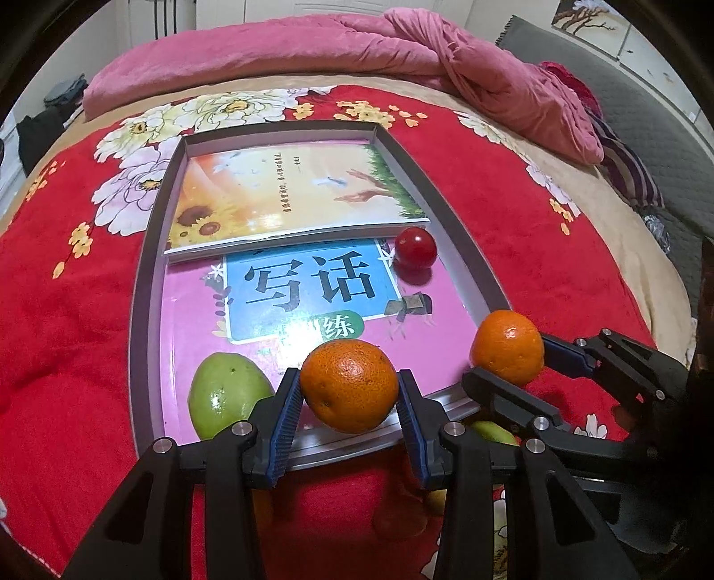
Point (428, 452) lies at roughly 70 mm from the camera.
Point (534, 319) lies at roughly 198 mm from the camera.
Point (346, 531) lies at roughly 113 mm from the camera.
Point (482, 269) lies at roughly 182 mm from the camera.
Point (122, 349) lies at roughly 133 mm from the camera.
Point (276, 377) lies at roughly 147 mm from the camera.
